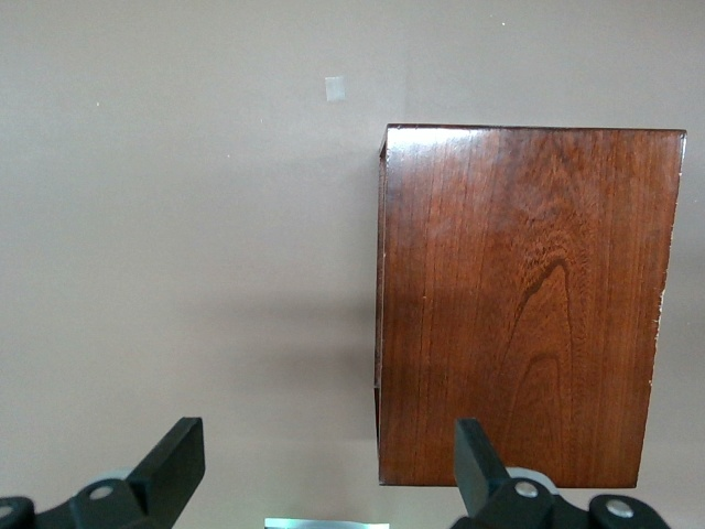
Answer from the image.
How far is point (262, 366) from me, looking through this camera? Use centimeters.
approx. 62.0 cm

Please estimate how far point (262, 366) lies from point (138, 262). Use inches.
approx. 9.0 in

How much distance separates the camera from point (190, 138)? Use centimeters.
approx. 56.7 cm

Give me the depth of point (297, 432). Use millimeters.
approx. 637 mm

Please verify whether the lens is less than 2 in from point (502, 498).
no

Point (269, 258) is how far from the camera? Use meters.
approx. 0.594 m

